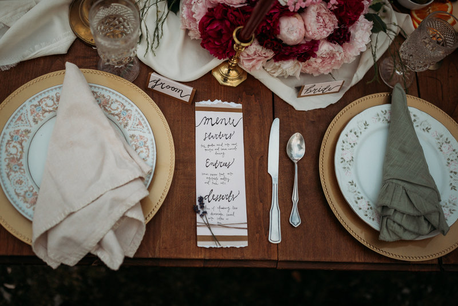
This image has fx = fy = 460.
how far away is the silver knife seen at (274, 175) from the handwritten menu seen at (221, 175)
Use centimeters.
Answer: 10 centimeters
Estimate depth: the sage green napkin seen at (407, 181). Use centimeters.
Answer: 79 centimeters
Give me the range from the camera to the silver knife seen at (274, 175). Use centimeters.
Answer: 83 centimeters
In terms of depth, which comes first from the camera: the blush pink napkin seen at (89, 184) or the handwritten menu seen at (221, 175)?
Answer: the blush pink napkin
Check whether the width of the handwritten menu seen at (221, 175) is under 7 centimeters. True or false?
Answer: false
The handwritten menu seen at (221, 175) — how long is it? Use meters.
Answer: 0.26 meters
